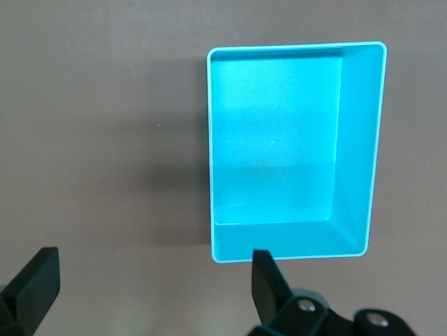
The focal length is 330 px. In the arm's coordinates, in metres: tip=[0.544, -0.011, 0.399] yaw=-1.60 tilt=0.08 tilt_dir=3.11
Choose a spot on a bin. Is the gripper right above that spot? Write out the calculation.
Bin: at (361, 154)
Going straight down, the gripper lands at: (171, 127)
Offset right in the picture ≈ 0.288 m
Offset up in the picture ≈ -0.033 m
Picture right, in the arm's axes = (cos(yaw), sin(yaw)) = (cos(-1.60), sin(-1.60)) = (-0.029, -1.000)
Picture up, in the arm's axes = (-sin(yaw), cos(yaw)) = (1.000, -0.029)
Move = offset right * picture right + offset up * picture up = 0.288 * (-0.029, -1.000) + (-0.033) * (1.000, -0.029) = (-0.041, -0.287) m
New position = tip + move = (0.544, -0.011) + (-0.041, -0.287) = (0.503, -0.298) m
Distance to move = sqrt((-0.041)^2 + (-0.287)^2) = 0.290 m
Lined up (within 0.02 m)? 0.290 >= 0.02, so no
